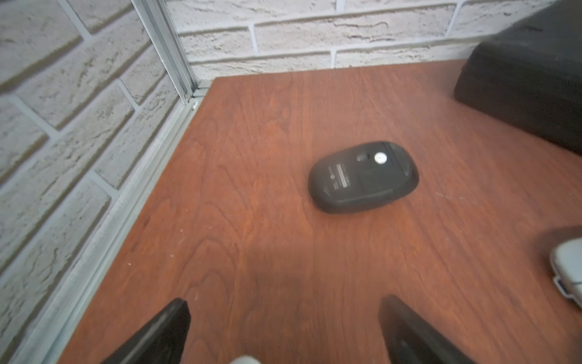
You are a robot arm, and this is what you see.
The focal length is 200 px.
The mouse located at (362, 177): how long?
Around 9.6 cm long.
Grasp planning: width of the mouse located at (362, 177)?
5.9 cm or so.
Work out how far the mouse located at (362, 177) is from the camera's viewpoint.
Approximately 18.2 cm.
